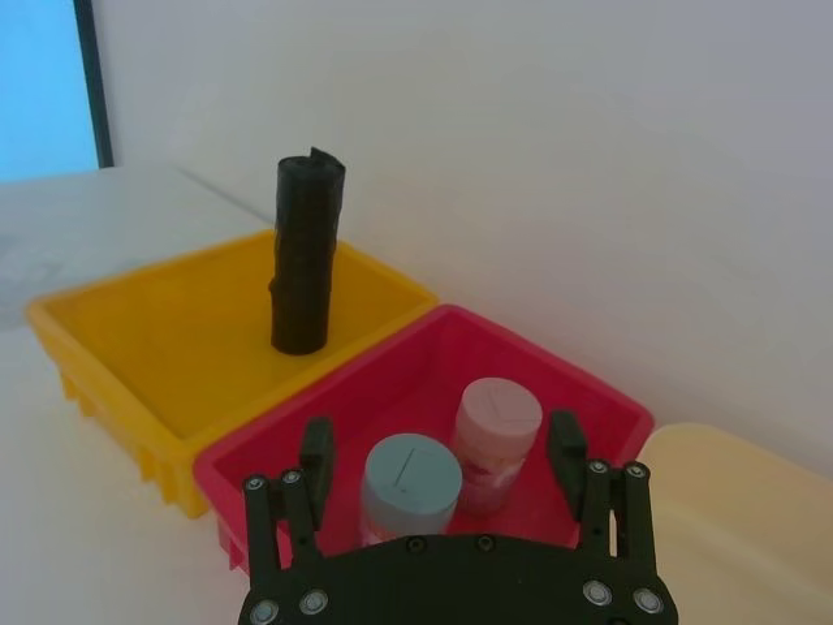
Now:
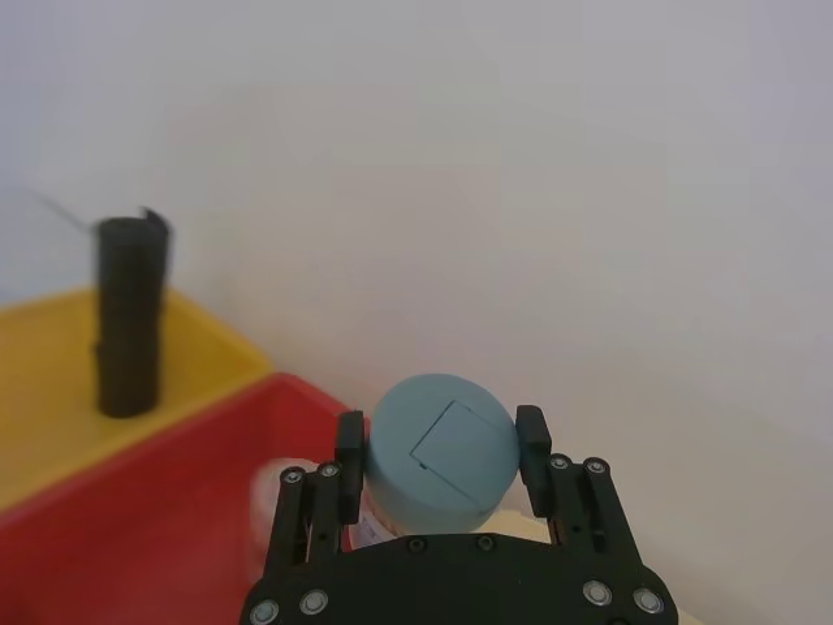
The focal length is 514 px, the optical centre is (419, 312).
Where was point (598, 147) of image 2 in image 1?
[713, 52]
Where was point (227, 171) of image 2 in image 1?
[308, 130]
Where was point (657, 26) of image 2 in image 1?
out of view
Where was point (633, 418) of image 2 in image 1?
[752, 323]
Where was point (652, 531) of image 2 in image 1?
[774, 434]
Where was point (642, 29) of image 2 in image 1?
out of view
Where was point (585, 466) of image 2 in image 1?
on the gripper
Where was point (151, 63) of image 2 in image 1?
[223, 31]
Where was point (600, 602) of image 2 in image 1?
on the gripper
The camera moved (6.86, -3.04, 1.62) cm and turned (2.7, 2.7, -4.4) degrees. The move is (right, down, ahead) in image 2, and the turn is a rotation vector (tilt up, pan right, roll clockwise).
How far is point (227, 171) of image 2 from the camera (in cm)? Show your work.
Match in image 1: (308, 130)
Lens distortion: small
Corrected for the turn = (308, 130) rotated by (-2.7, -2.7, 4.4) degrees = (298, 146)
Parallax in x = 298 − 227 = 71 px
Pixels from centre = 298 − 419 = -121 px
Depth = (focal length × move right − pixels from centre × move ahead) ÷ parallax = (514 × 6.86 − (-121) × 1.62) ÷ 71 = (3526.04 − (-196.02)) ÷ 71 = 3722.06 ÷ 71 = 52.4 cm
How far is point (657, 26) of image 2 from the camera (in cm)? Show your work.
Match in image 1: out of view, so can't triangulate
Depth by eye ≈ 27.3 cm
